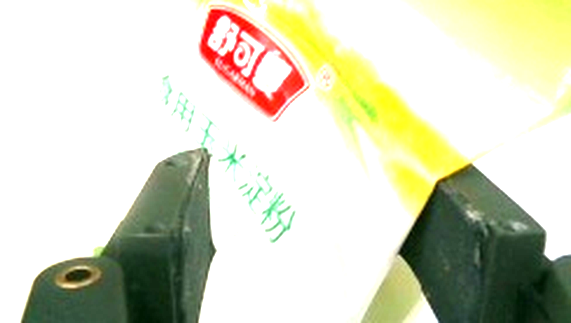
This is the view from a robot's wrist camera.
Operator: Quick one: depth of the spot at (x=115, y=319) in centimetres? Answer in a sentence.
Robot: Measured from the camera, the spot at (x=115, y=319) is 6.2 cm away.
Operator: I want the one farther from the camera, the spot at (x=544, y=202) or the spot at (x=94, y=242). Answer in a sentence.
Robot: Seen from the camera, of the spot at (x=544, y=202) and the spot at (x=94, y=242) the further one is the spot at (x=94, y=242).
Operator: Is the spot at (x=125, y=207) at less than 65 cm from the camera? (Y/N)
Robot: Y
